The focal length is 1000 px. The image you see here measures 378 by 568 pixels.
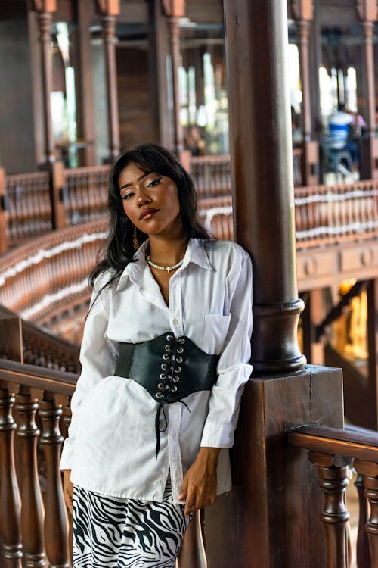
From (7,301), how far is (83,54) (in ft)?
24.1

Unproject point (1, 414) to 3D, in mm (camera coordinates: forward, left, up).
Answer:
(3688, 688, -479)

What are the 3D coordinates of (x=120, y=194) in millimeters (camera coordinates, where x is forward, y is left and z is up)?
(2789, 190, 249)

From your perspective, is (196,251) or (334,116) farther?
(334,116)

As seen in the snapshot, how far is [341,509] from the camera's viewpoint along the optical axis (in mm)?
2629

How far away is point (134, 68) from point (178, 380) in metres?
16.8

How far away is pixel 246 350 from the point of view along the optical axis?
2.66 metres

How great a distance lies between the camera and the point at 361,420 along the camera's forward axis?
16203mm

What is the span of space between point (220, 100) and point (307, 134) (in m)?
4.75

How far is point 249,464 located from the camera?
2723 mm

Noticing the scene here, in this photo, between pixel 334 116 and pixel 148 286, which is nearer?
pixel 148 286

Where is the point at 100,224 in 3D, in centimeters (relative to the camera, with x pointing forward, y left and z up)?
(1170, 103, 69)

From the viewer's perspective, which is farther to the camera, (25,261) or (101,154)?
(101,154)

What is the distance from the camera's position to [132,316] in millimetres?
2703

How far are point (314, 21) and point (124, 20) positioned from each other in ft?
12.7

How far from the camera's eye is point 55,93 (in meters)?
17.9

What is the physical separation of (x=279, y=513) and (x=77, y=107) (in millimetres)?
13707

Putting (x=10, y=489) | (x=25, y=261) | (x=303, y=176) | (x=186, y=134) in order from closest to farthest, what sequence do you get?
1. (x=10, y=489)
2. (x=25, y=261)
3. (x=303, y=176)
4. (x=186, y=134)

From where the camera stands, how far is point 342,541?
2.62 metres

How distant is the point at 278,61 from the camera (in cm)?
279

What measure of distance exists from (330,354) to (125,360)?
51.0ft

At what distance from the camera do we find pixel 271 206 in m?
2.79

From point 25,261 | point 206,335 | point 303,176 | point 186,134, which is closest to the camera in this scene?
point 206,335
